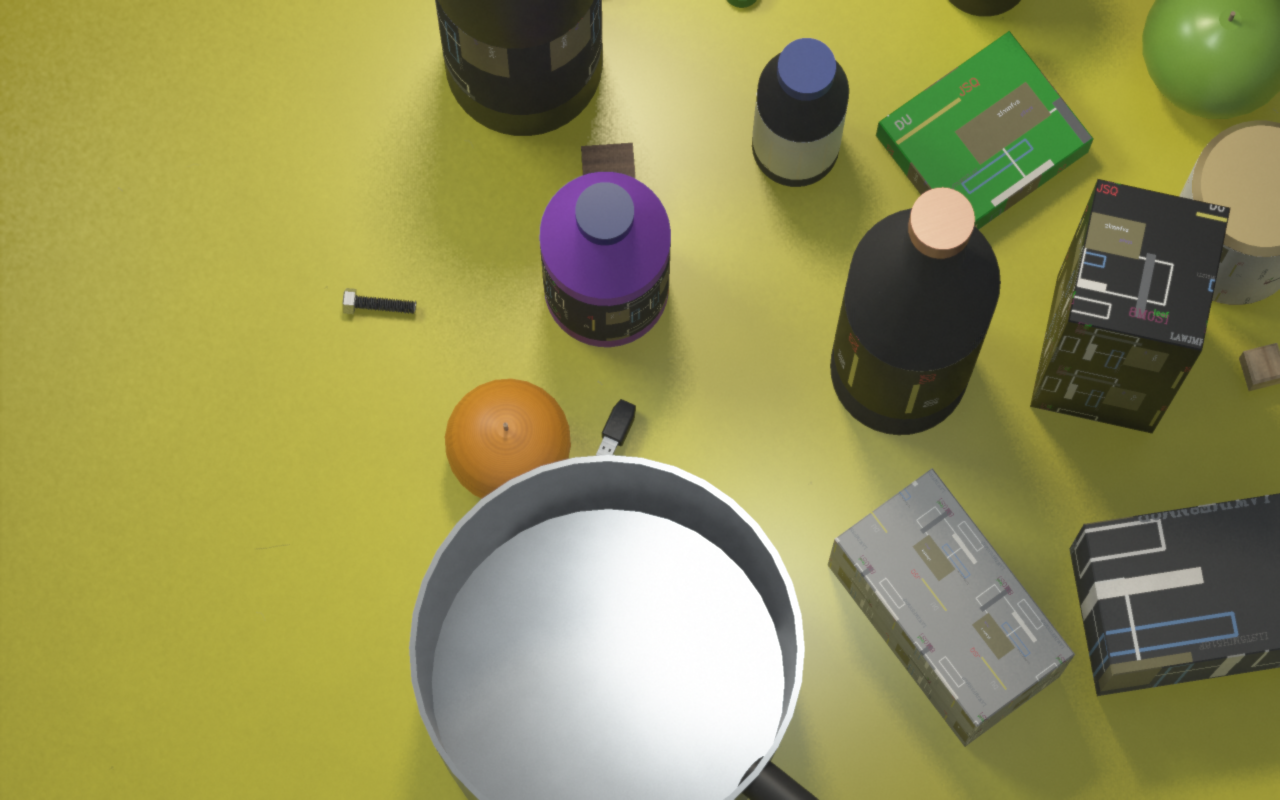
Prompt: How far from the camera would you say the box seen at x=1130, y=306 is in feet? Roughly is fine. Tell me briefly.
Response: The distance between the lens and the box seen at x=1130, y=306 is 6 feet.

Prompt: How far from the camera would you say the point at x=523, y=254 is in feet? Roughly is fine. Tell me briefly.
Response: The distance between the lens and the point at x=523, y=254 is 7 feet.

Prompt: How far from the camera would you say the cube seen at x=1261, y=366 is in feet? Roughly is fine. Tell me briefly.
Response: The distance between the lens and the cube seen at x=1261, y=366 is 7 feet.

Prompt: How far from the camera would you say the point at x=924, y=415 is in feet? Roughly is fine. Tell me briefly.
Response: The distance between the lens and the point at x=924, y=415 is 7 feet.

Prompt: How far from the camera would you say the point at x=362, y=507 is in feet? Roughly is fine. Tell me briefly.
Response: The distance between the lens and the point at x=362, y=507 is 7 feet.

